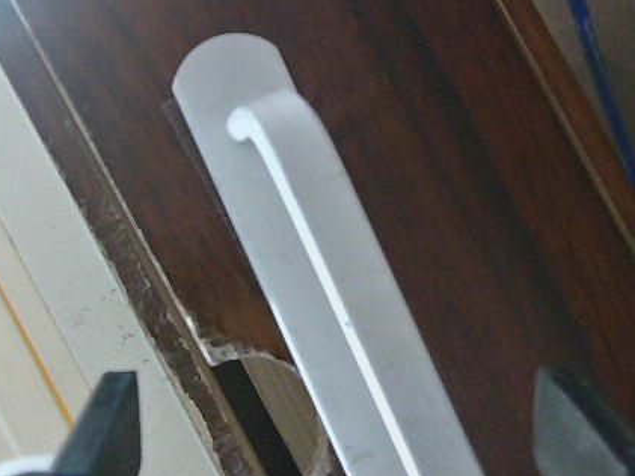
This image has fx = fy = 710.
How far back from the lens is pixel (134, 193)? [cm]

17.7 cm

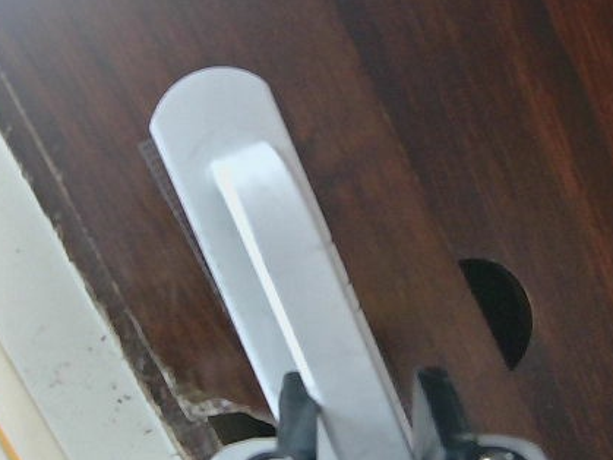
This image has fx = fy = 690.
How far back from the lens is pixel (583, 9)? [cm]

20.5 cm

